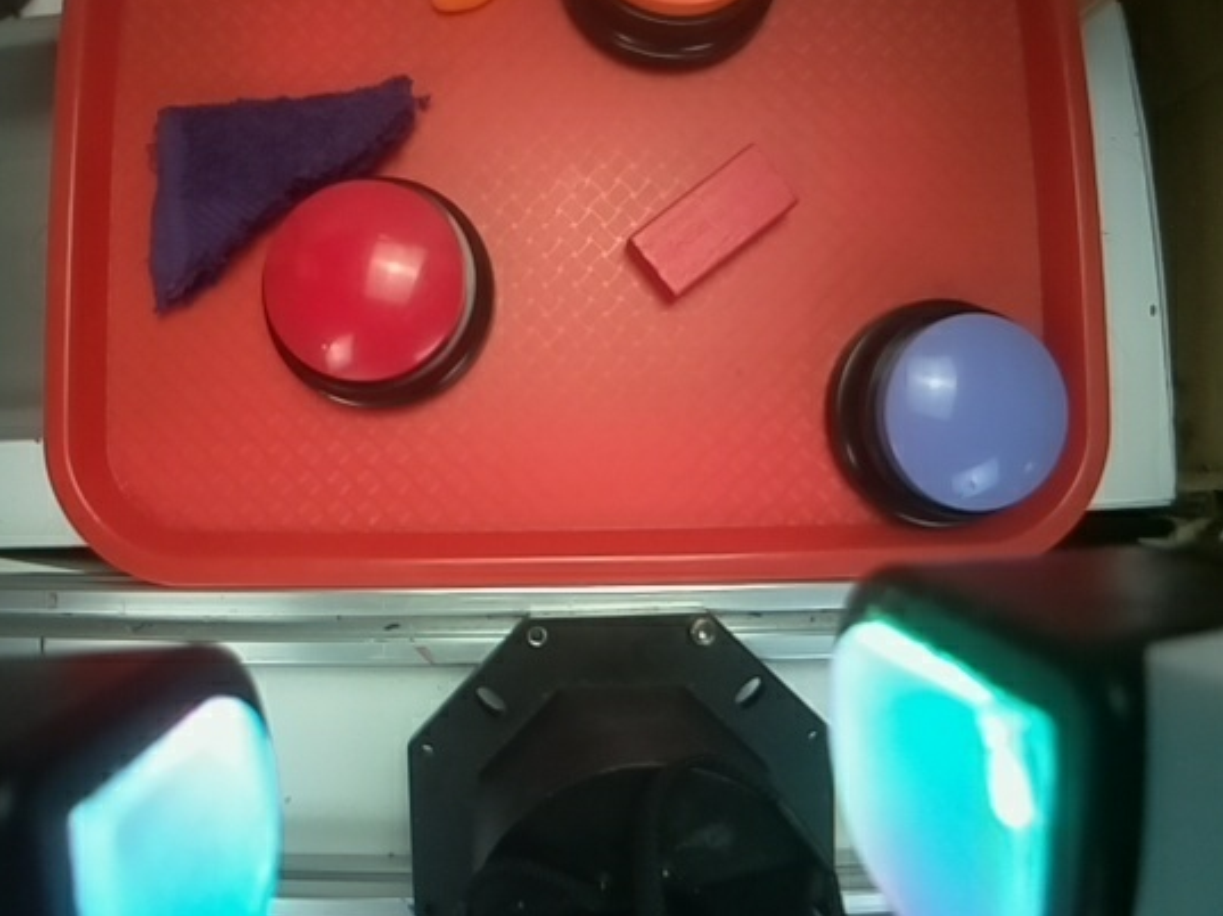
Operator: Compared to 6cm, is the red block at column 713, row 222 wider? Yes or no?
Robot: No
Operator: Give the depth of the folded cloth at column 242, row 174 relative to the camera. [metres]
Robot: Roughly 0.281m from the viewpoint.
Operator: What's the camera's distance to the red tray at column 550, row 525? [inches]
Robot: 11.2in, roughly.
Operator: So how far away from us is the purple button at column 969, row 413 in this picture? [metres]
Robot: 0.257m from the camera.
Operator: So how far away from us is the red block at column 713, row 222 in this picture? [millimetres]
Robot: Looks like 281mm.
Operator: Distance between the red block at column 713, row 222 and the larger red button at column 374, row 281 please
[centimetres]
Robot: Roughly 12.7cm.
